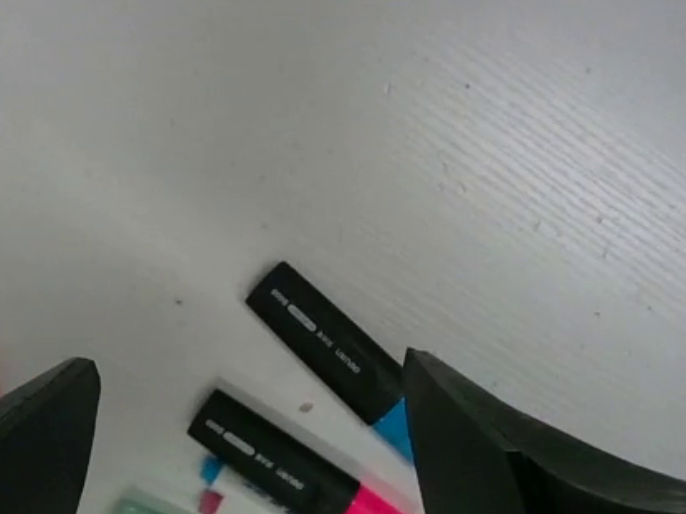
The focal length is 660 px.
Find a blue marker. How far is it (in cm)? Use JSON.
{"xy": [341, 354], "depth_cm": 26.2}
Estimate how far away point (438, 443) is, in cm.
12.0
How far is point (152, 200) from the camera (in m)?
0.272
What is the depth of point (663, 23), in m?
0.253
